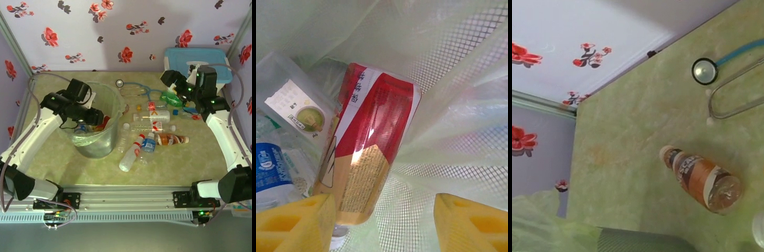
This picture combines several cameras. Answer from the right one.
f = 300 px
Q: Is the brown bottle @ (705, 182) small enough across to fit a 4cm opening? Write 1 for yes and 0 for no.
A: 0
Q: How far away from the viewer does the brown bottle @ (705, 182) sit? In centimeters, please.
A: 38.4cm
